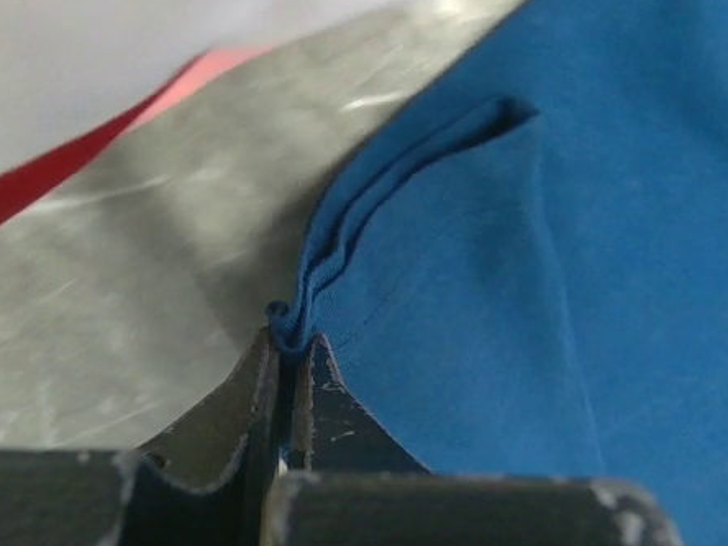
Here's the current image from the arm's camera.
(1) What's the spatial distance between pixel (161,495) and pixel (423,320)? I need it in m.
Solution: 0.164 m
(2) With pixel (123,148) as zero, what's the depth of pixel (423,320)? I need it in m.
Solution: 0.058 m
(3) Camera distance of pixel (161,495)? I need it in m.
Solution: 0.040 m
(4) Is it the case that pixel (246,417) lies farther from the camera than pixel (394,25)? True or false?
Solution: false
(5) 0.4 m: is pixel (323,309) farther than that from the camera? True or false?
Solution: false
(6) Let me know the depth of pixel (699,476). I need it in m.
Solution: 0.331 m
